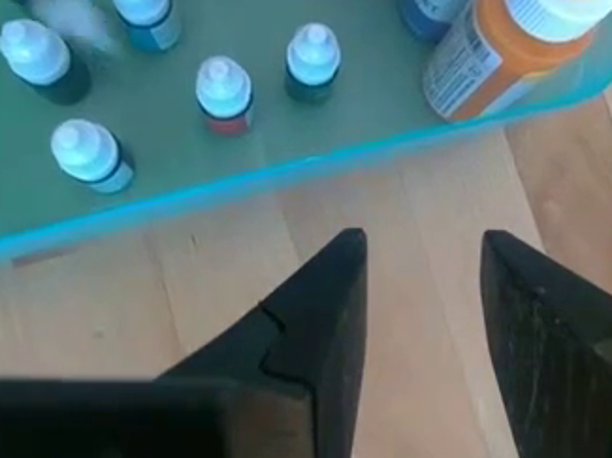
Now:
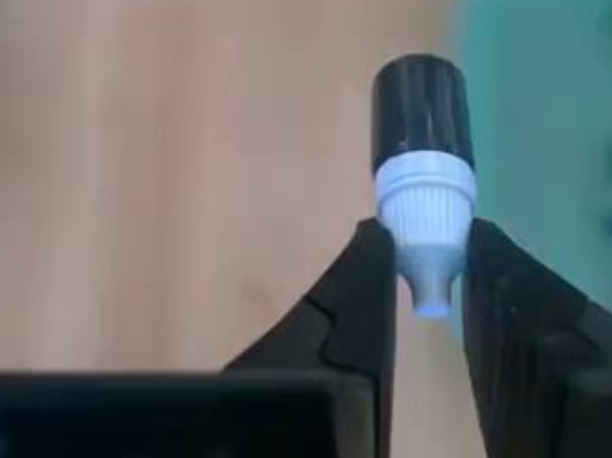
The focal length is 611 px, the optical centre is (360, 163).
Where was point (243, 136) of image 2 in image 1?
out of view
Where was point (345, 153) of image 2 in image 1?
out of view
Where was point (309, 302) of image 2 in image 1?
on the gripper
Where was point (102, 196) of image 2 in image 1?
out of view
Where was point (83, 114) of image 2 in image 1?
out of view
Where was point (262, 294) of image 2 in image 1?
out of view
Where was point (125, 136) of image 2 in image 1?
out of view
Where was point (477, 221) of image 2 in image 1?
on the gripper
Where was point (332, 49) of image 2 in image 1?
out of view
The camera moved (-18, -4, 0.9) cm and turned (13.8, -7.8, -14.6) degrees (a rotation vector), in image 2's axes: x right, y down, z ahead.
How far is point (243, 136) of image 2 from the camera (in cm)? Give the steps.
Same point in image 1: out of view, so can't triangulate
Depth by eye ≈ 24.0 cm
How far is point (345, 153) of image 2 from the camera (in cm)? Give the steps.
Same point in image 1: out of view, so can't triangulate
Depth by eye ≈ 24.1 cm
